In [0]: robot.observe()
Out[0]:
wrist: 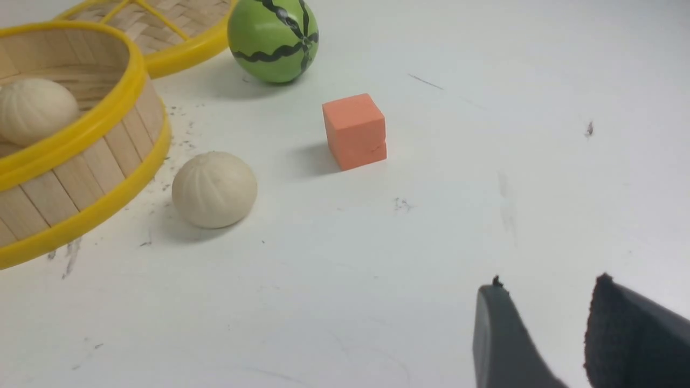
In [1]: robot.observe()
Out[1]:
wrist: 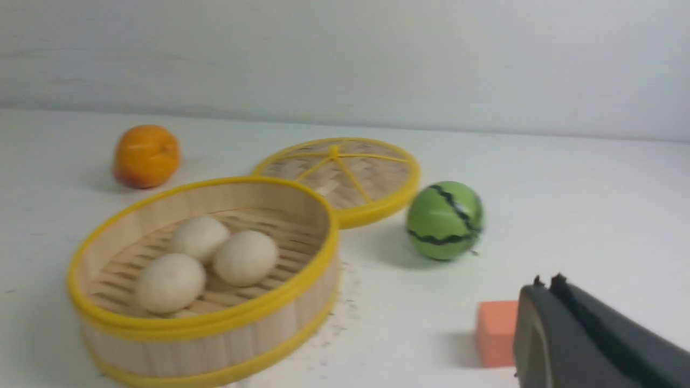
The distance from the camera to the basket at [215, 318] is 13 in.
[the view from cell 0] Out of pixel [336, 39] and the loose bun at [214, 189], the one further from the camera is pixel [336, 39].
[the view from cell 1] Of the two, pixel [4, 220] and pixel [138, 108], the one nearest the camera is pixel [4, 220].
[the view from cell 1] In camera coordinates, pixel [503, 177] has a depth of 24 in.
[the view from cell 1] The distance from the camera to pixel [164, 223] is 20 in.
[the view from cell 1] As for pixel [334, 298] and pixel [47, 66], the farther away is pixel [47, 66].
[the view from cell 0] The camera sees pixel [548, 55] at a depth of 16 in.
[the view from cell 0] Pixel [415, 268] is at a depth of 10 in.
